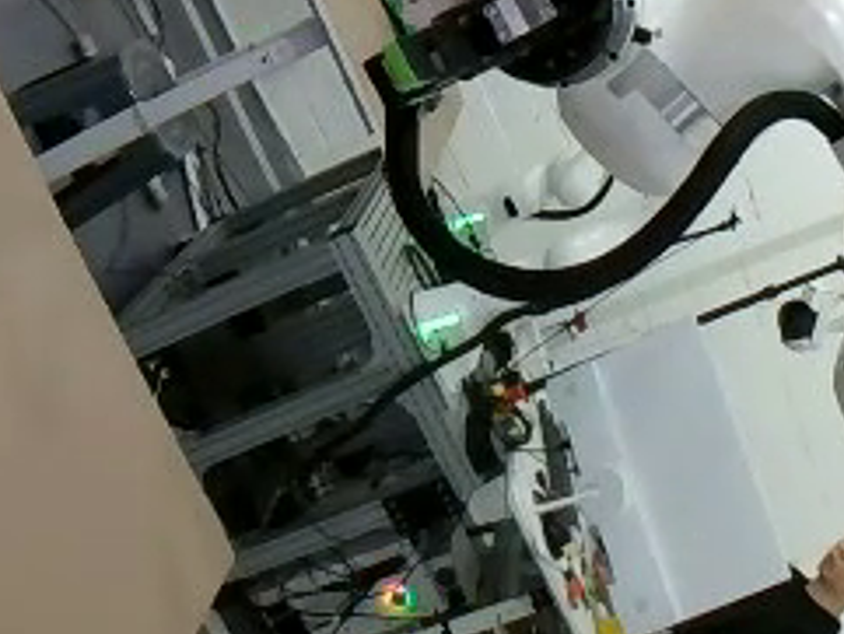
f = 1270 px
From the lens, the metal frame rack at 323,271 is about 2378mm away.
